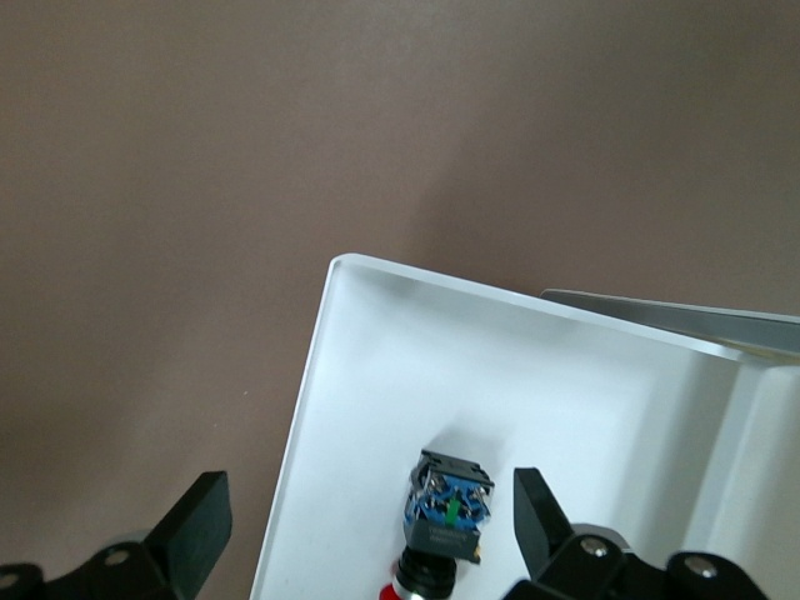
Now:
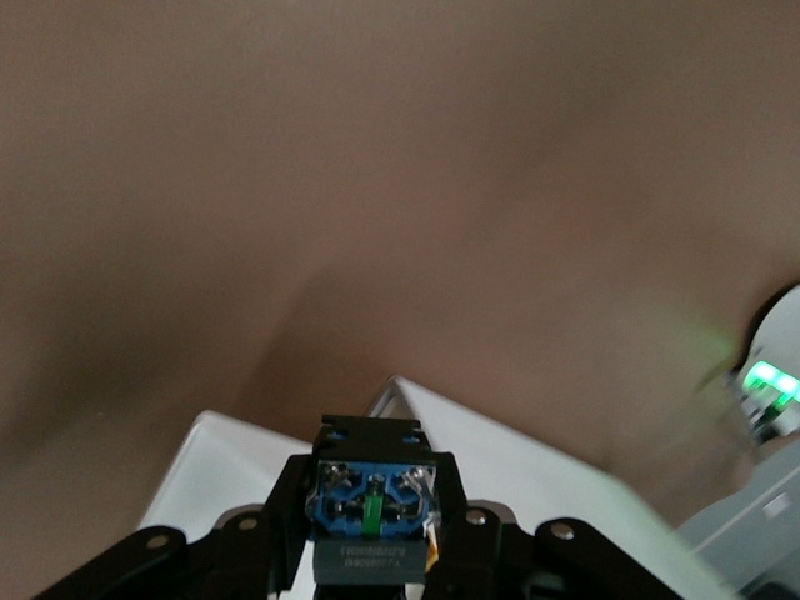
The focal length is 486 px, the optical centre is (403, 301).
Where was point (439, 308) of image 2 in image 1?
[567, 206]
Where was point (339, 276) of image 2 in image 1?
[450, 192]
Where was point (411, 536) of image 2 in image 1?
moved
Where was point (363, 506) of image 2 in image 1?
moved
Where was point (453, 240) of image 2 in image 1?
[559, 126]
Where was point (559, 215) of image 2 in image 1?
[670, 70]
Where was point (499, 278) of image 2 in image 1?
[625, 157]
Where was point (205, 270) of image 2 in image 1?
[316, 213]
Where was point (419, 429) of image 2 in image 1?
on the gripper
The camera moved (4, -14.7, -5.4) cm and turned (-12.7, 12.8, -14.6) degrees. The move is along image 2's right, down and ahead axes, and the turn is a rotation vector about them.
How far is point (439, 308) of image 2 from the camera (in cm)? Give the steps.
Same point in image 1: (567, 206)
Lens distortion: small
Corrected for the turn = (567, 206) rotated by (12.7, -12.8, 14.6) degrees = (492, 129)
Shift in y = 129 − 308 = -179 px
Pixels from centre = 129 − 301 = -172 px
Depth = (focal length × move down − pixels from centre × move ahead) ÷ shift = (486 × (-14.7) − (-172) × (-5.4)) ÷ (-179) = (-7144.2 − 928.8) ÷ (-179) = -8073 ÷ (-179) = 45.1 cm
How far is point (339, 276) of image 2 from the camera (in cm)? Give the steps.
Same point in image 1: (450, 192)
Lens distortion: small
Corrected for the turn = (450, 192) rotated by (12.7, -12.8, 14.6) degrees = (384, 75)
Shift in y = 75 − 276 = -201 px
Pixels from centre = 75 − 301 = -226 px
Depth = (focal length × move down − pixels from centre × move ahead) ÷ shift = (486 × (-14.7) − (-226) × (-5.4)) ÷ (-201) = (-7144.2 − 1220.4) ÷ (-201) = -8364.6 ÷ (-201) = 41.6 cm
